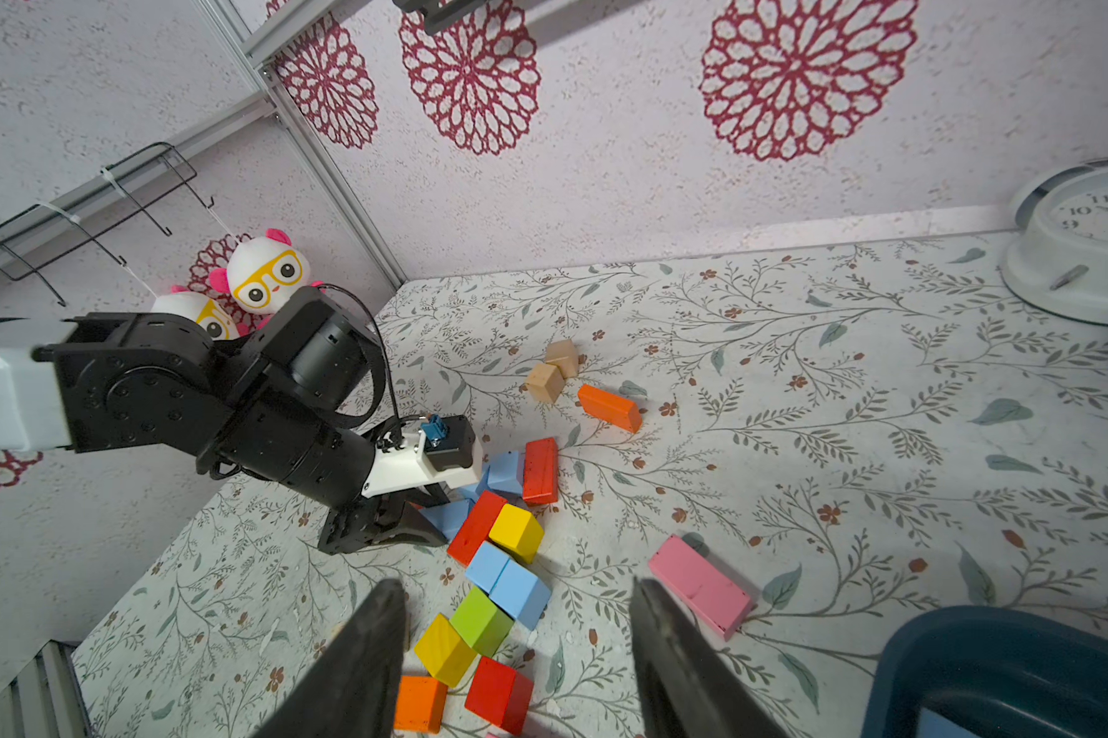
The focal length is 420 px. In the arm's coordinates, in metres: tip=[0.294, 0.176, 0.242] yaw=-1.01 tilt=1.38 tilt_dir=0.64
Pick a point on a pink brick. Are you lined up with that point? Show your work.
Pink brick: pixel (698, 584)
Going straight down, the gripper lands: below the picture
Offset right in the picture ≈ 0.033 m
Offset up in the picture ≈ 0.092 m
Picture right, in the arm's axes = (cos(yaw), sin(yaw)) = (cos(-1.01), sin(-1.01)) = (0.532, -0.847)
Picture up, in the arm's axes = (-sin(yaw), cos(yaw)) = (0.847, 0.532)
Move = offset right · picture right + offset up · picture up = 0.033 · (0.532, -0.847) + 0.092 · (0.847, 0.532) = (0.095, 0.021) m
Target = tip + move = (0.294, 0.176) + (0.095, 0.021) = (0.389, 0.197) m
Distance to move = √(0.095² + 0.021²) = 0.097 m
Lined up (within 0.02 m)? 0.097 ≥ 0.02, so no
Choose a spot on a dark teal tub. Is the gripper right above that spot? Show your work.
Dark teal tub: pixel (994, 655)
Going straight down, the gripper lands: below the picture
Offset right in the picture ≈ 0.148 m
Offset up in the picture ≈ 0.031 m
Picture right, in the arm's axes = (cos(yaw), sin(yaw)) = (cos(-1.01), sin(-1.01)) = (0.532, -0.847)
Picture up, in the arm's axes = (-sin(yaw), cos(yaw)) = (0.847, 0.532)
Move = offset right · picture right + offset up · picture up = 0.148 · (0.532, -0.847) + 0.031 · (0.847, 0.532) = (0.105, -0.109) m
Target = tip + move = (0.294, 0.176) + (0.105, -0.109) = (0.399, 0.067) m
Distance to move = √(0.105² + (-0.109)²) = 0.151 m
Lined up (within 0.02 m)? 0.151 ≥ 0.02, so no
